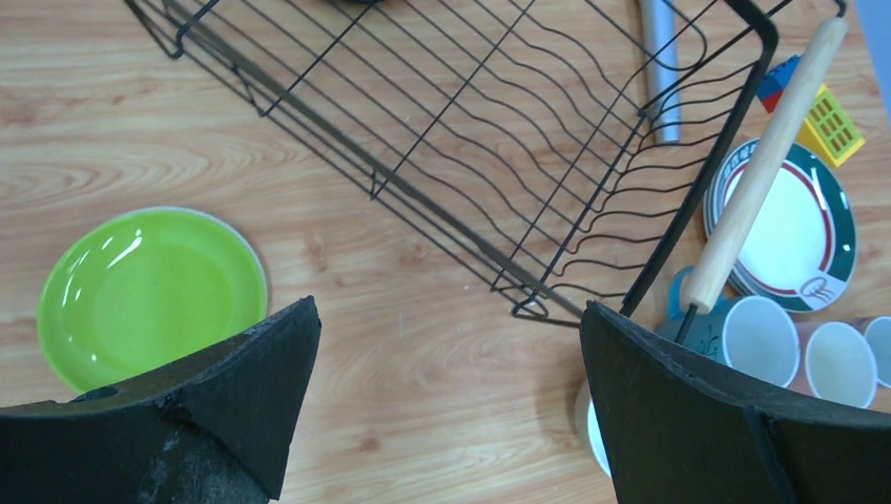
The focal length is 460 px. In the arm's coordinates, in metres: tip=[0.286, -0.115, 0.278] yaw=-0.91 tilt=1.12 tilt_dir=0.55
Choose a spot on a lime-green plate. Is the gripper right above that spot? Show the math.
Lime-green plate: at (156, 286)
Going straight down, the gripper lands at: (378, 338)
Offset right in the image ~ -0.179 m
Offset up in the image ~ 0.035 m
Image right, in the arm's axes = (cos(yaw), sin(yaw)) = (cos(-0.91), sin(-0.91)) = (0.614, -0.790)
Image up, in the arm's axes = (-sin(yaw), cos(yaw)) = (0.790, 0.614)
Move = offset right * image right + offset up * image up = -0.179 * (0.614, -0.790) + 0.035 * (0.790, 0.614) = (-0.082, 0.163) m
Target = tip + move = (0.286, -0.115) + (-0.082, 0.163) = (0.204, 0.048) m
Distance to move = sqrt((-0.082)**2 + 0.163**2) = 0.182 m
Lined up (within 0.02 m)? 0.182 >= 0.02, so no
